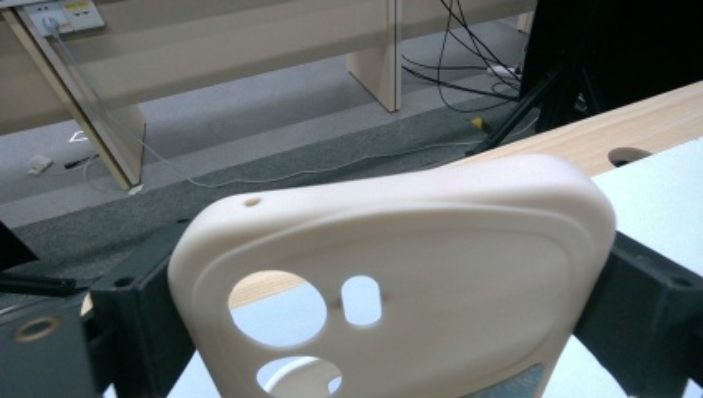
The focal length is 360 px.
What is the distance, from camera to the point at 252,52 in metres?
1.36

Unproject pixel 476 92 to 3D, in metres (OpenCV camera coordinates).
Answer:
(0.634, -0.542, 1.803)

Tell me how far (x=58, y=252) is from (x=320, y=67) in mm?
1622

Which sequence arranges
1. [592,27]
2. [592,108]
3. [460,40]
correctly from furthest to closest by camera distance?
[460,40] > [592,108] > [592,27]

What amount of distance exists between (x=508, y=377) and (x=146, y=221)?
1490 millimetres

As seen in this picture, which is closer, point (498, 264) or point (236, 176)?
point (498, 264)

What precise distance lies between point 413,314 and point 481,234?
0.02m

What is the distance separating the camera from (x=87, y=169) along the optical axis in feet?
5.24

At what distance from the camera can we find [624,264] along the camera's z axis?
0.07 m

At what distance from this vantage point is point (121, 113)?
1.50 metres

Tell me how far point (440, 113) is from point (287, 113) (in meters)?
0.76

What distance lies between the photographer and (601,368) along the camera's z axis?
217mm

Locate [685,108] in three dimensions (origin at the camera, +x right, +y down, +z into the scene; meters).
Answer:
(0.411, -0.112, 0.438)

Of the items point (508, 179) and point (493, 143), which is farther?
point (493, 143)

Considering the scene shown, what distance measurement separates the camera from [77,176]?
1569 mm

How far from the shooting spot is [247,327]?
254 mm

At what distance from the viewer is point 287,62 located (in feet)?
4.70

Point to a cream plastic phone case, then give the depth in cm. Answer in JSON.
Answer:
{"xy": [448, 241], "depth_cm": 6.6}
